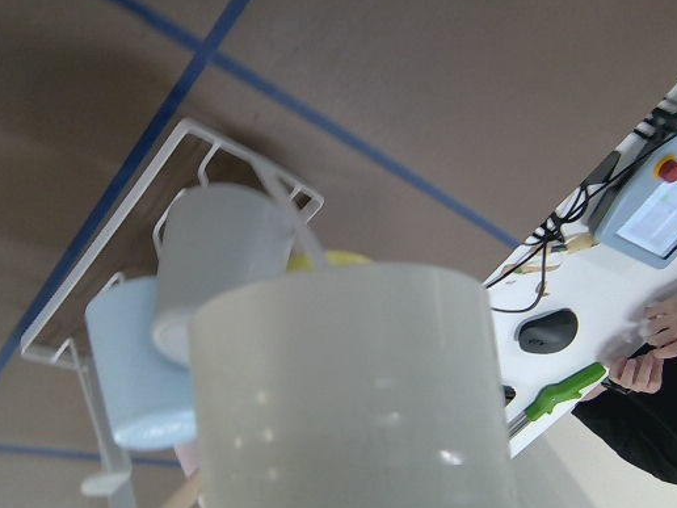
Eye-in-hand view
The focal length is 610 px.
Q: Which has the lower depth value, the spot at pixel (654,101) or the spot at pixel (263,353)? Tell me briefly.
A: Going with the spot at pixel (263,353).
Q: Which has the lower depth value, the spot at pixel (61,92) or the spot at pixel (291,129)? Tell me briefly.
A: Going with the spot at pixel (61,92).
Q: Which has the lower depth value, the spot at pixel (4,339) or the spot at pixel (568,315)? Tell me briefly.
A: Going with the spot at pixel (4,339).
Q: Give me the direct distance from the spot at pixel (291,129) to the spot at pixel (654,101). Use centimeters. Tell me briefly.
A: About 34.9 centimetres, straight-line.
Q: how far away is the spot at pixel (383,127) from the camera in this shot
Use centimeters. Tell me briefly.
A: Roughly 47.3 centimetres from the viewpoint.
